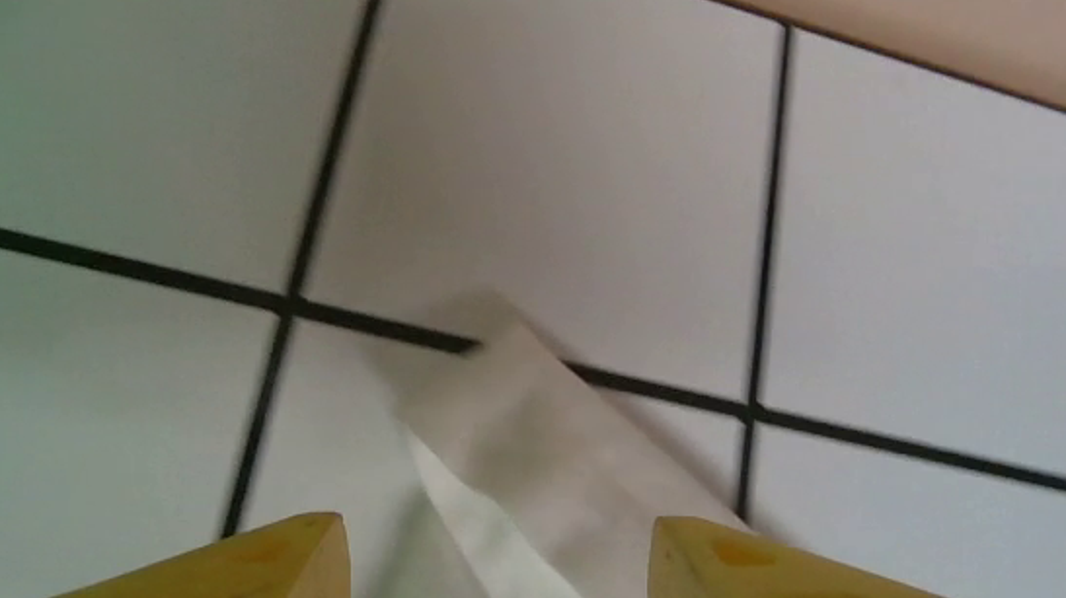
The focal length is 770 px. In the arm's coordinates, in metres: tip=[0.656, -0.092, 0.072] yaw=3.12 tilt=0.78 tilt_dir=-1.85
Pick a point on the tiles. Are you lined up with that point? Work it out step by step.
Tiles: pixel (531, 150)
Spot straight below the gripper: (426, 532)
Error right in the image ≈ 0.021 m
Error up in the image ≈ 0.079 m
Image right, in the arm's axes = (cos(yaw), sin(yaw)) = (cos(3.12), sin(3.12)) = (-1.000, 0.022)
Image up, in the arm's axes = (-sin(yaw), cos(yaw)) = (-0.022, -1.000)
Move = error right × image right + error up × image up = 0.021 × (-1.000, 0.022) + 0.079 × (-0.022, -1.000) = (-0.023, -0.079) m
New position = tip + move = (0.656, -0.092) + (-0.023, -0.079) = (0.633, -0.171) m
Length of the move = √((-0.023)² + (-0.079)²) = 0.082 m
Lined up (within 0.02 m)? 0.082 ≥ 0.02, so no
